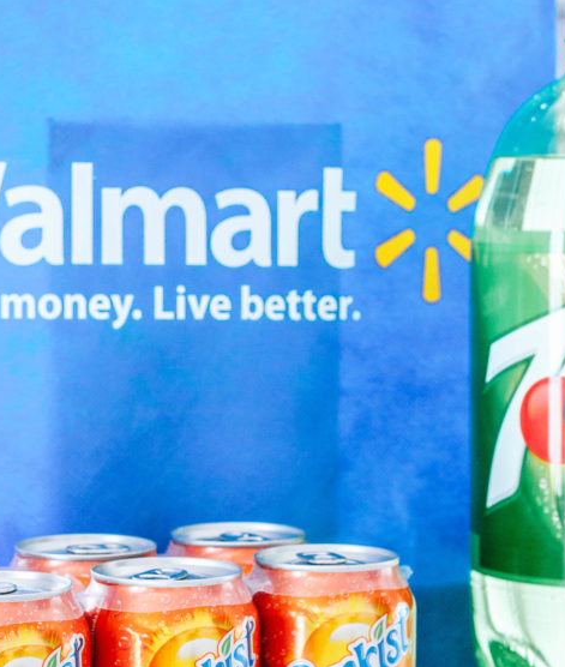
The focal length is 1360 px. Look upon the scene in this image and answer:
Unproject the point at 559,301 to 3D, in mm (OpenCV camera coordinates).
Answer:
(147, -17, 729)

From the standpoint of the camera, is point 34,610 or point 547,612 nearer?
point 34,610

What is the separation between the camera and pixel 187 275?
2.69 feet

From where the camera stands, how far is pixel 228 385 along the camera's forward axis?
32.7 inches

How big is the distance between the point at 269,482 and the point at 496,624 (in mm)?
164

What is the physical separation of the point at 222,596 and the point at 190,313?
24 centimetres

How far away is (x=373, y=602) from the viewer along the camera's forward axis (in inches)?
26.1

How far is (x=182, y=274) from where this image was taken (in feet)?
2.69

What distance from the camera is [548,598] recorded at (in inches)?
31.1

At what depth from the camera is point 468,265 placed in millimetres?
864

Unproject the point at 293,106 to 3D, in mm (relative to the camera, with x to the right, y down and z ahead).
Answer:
(7, -138, 828)

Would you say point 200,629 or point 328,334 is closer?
point 200,629

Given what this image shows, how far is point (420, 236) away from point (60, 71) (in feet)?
0.80

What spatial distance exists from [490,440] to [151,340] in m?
0.21

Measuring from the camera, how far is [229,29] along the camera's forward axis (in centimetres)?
82

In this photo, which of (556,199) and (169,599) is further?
(556,199)

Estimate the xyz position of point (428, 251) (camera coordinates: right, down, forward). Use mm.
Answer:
(91, -51, 855)

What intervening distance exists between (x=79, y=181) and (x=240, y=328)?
0.13 m

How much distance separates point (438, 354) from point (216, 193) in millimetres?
174

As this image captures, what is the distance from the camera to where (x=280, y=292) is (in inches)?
32.7

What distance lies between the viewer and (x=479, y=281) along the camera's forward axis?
0.78 meters
